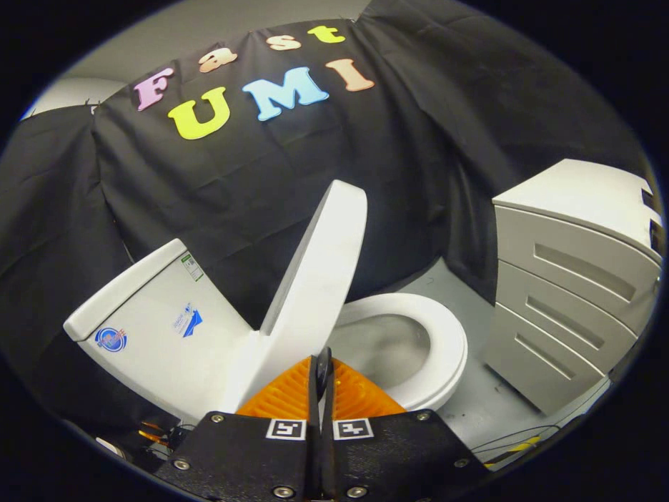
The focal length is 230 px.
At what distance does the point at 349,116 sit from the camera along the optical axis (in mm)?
984

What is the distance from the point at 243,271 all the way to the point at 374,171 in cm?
85.8

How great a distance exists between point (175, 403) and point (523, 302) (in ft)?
2.157

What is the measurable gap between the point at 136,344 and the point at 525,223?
0.629 metres

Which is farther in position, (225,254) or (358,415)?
(225,254)

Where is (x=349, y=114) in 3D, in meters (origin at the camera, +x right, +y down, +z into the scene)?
(0.079, -0.784, 0.979)

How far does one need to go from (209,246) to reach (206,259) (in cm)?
8.3

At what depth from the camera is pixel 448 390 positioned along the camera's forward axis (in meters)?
0.249

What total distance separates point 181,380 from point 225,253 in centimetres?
85.2

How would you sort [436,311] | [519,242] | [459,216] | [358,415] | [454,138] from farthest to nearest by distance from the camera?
1. [459,216]
2. [454,138]
3. [436,311]
4. [519,242]
5. [358,415]

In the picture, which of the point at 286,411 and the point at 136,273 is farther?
the point at 136,273

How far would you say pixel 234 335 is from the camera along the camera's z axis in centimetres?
46.9

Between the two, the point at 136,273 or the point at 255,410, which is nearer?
the point at 255,410

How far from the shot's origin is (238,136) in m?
0.908

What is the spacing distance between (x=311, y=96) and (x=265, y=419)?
1269 mm

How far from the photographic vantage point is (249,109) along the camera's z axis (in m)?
0.875

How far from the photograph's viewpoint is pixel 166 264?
0.398m

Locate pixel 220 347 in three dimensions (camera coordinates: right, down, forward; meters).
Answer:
(-0.239, 0.230, 0.411)

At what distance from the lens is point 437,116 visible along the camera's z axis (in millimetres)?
856

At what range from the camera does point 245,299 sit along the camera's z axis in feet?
3.722

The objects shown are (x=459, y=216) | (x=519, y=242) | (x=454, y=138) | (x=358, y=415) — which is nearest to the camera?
(x=358, y=415)

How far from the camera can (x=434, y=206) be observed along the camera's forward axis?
1194mm

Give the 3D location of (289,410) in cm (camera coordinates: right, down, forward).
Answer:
(-1.8, 7.7, 7.6)
